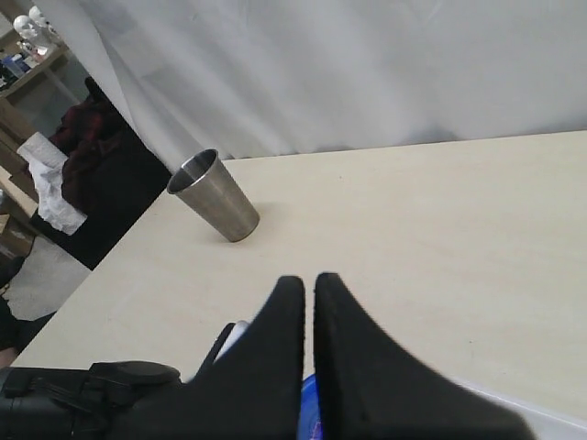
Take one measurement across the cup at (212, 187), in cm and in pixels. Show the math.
True size ~ 14.1 cm
Opposite edges: (183, 164), (258, 223)
Size in pixels = sqrt((258 - 183)**2 + (223 - 164)**2) = 95 px
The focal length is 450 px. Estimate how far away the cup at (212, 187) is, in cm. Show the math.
Distance = focal length * true size / size in pixels = 450 * 14.1 / 95 = 66.8 cm
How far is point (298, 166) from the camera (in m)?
0.73
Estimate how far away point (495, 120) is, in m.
0.53
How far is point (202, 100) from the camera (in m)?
0.79
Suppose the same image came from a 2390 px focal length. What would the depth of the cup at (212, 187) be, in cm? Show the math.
Distance = focal length * true size / size in pixels = 2390 * 14.1 / 95 = 354.7 cm
